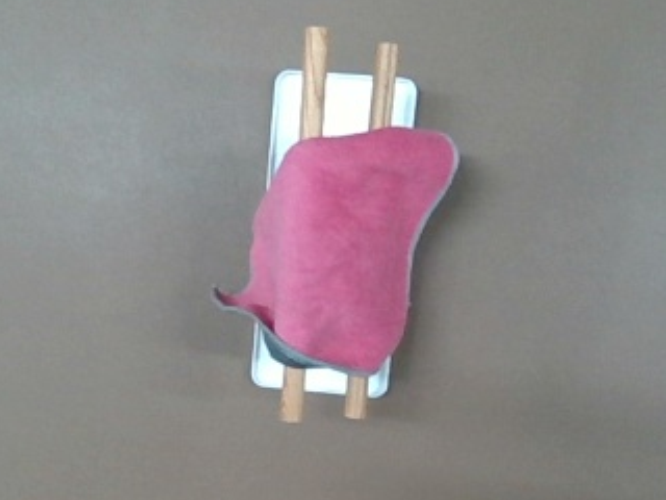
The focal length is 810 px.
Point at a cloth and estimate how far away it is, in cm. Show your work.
Pixel: (344, 209)
Edge pixels: (293, 363), (366, 132)
Apparent span = √((366 - 293)² + (363 - 132)²) = 242 px
Real span ≈ 14.9 cm
Depth = focal length × real span / apparent span = 810 × 14.9 / 242 = 49.9 cm
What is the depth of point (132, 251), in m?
0.633
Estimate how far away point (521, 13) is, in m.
0.596
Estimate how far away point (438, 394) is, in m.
0.630
